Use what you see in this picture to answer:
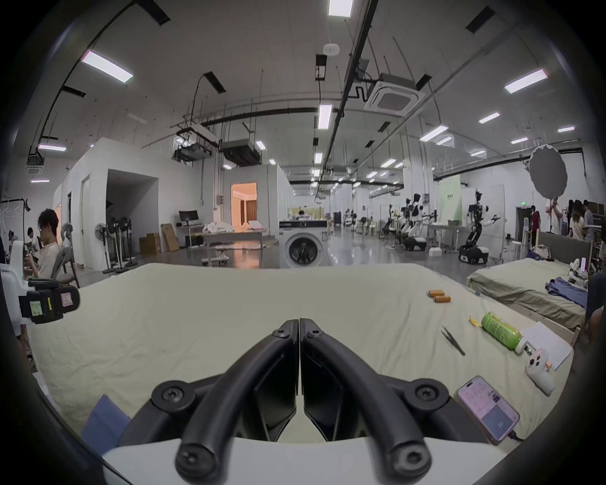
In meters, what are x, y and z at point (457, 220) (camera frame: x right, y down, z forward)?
(4.081, -0.584, 3.573)

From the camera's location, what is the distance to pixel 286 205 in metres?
8.131

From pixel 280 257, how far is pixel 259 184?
5500 millimetres

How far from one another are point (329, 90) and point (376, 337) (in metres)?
6.809

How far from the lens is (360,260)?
12.030 ft

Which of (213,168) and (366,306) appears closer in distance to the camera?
(366,306)

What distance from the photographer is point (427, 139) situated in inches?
159.90

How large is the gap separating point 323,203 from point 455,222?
5609 millimetres

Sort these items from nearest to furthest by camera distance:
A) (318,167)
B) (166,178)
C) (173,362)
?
(173,362), (166,178), (318,167)

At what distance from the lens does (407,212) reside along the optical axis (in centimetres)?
520.8

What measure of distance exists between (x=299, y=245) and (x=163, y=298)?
176.9 centimetres

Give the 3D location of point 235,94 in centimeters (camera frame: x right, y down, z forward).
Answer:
(-233.5, -510.0, 451.0)

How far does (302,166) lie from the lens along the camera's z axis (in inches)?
344.39

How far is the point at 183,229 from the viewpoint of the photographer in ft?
17.735

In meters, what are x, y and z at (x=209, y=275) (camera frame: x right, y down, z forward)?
(-0.538, 0.186, 0.936)

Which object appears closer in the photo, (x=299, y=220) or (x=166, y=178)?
(x=299, y=220)

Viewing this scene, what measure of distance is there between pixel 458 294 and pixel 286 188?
817.0 centimetres

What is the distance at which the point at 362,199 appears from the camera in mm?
7932

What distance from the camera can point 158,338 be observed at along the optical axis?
0.347 m

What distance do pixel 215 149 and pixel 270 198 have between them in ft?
10.005

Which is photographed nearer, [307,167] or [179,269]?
[179,269]

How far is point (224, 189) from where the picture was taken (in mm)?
6883

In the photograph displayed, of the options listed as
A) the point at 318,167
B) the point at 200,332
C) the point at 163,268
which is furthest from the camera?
the point at 318,167
